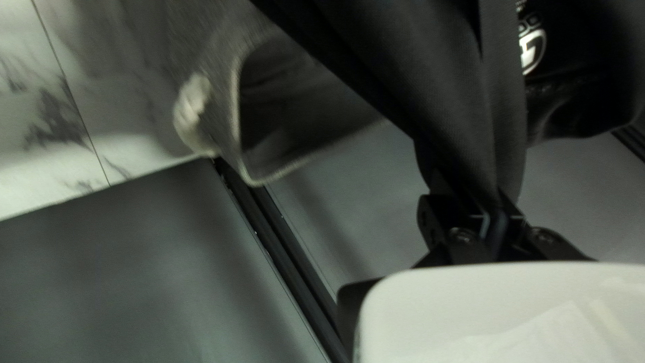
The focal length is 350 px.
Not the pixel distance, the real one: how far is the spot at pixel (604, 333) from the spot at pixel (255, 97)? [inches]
15.0 in
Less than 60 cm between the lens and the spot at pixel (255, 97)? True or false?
true
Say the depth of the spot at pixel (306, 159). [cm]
36.9 cm
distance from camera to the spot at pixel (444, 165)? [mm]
140 mm
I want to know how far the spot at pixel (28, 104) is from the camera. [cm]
27.8 cm
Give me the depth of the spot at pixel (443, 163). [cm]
14.1 cm
